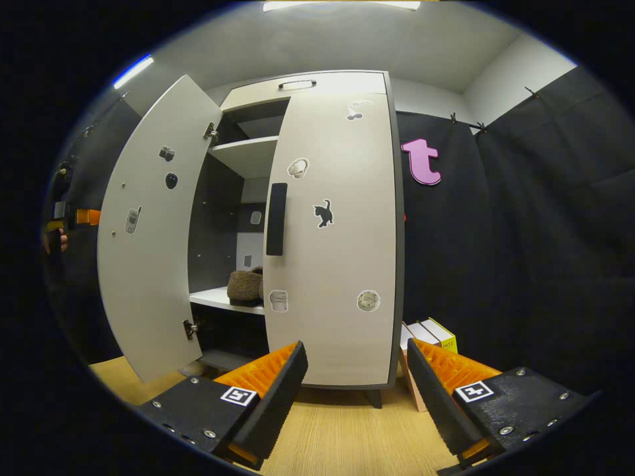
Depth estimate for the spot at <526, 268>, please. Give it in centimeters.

approx. 50.4 cm

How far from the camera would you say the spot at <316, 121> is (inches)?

approx. 16.4 in

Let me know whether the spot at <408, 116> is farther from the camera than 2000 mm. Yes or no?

no

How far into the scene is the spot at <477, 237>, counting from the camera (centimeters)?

approx. 71.2 cm

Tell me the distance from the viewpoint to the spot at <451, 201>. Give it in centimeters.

approx. 75.7 cm

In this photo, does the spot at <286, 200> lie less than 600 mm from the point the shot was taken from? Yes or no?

yes

